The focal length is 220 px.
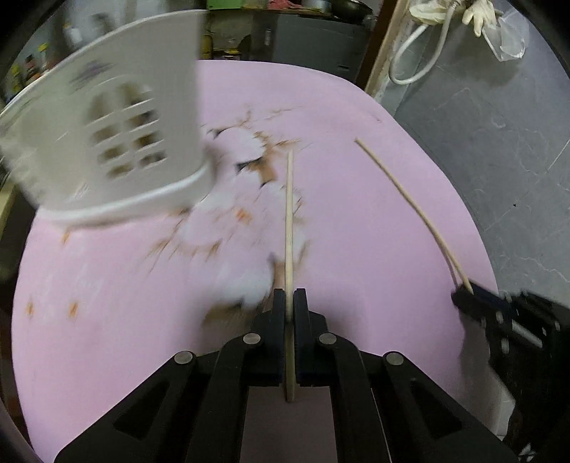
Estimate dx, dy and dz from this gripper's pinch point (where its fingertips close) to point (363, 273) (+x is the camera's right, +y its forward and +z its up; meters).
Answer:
(0.052, 0.010, 0.013)

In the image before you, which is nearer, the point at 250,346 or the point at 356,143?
the point at 250,346

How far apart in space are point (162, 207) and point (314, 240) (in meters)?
0.108

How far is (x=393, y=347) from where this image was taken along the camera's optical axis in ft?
0.383

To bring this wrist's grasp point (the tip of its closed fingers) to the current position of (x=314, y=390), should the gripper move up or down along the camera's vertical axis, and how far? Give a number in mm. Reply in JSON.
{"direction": "down", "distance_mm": 47}

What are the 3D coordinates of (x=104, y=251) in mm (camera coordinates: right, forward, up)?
(-128, 115, -8)

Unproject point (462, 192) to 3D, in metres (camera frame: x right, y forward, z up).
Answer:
(0.571, 0.529, 0.156)

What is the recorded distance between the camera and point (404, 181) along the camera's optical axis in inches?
7.65

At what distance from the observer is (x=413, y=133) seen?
0.679 metres

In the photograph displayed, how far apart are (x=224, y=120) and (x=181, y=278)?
16.9 centimetres

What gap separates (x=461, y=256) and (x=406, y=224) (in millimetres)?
72

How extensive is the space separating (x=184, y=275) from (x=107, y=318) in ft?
0.202

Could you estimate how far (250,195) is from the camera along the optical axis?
156mm

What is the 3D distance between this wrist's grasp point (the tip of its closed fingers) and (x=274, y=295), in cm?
2.0

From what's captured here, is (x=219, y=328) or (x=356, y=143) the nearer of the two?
(x=219, y=328)

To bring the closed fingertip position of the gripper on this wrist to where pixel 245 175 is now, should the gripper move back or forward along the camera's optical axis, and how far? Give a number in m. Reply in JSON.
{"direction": "forward", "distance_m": 0.036}

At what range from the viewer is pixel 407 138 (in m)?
0.248

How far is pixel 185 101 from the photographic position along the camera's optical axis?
91 millimetres

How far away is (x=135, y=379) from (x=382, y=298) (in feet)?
0.532

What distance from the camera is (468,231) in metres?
0.179

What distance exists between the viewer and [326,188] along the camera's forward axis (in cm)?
17.3

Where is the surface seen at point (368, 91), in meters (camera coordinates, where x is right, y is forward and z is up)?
(0.331, 0.689, 0.600)

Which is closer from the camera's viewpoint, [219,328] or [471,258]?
[219,328]

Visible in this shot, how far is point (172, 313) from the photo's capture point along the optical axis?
0.107 metres

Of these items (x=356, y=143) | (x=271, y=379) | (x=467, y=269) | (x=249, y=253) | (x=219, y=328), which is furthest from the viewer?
(x=356, y=143)

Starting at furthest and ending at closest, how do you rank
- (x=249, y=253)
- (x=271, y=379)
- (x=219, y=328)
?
(x=249, y=253) → (x=219, y=328) → (x=271, y=379)
